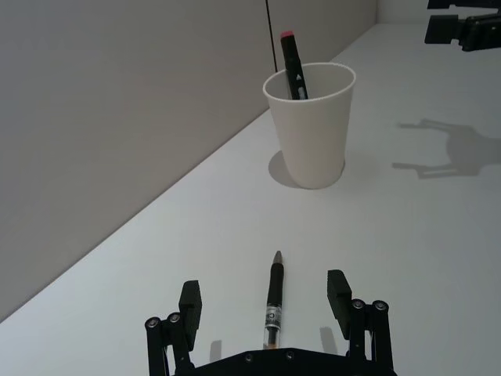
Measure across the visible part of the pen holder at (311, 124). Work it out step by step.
Physical size ≈ 12.7 cm
Opposite edges: (303, 64), (338, 178)
Apparent size = √((338 − 303)² + (178 − 64)²) = 119 px
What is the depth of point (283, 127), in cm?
30.2
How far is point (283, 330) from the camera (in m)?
0.230
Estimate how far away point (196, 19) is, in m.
0.359
